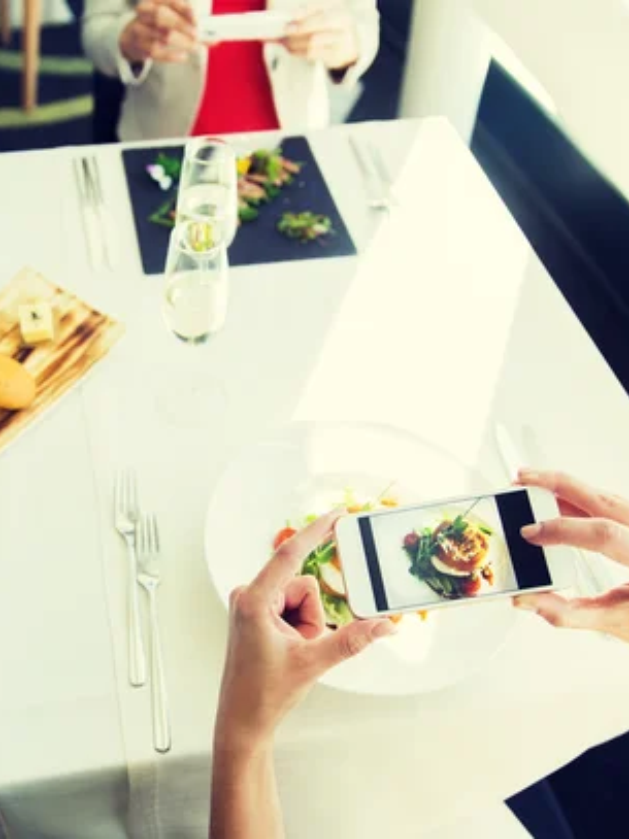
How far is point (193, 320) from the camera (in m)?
0.990
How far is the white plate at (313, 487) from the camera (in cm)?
92.6
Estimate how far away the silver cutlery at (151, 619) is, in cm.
85.8
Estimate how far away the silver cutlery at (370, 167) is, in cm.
132.0
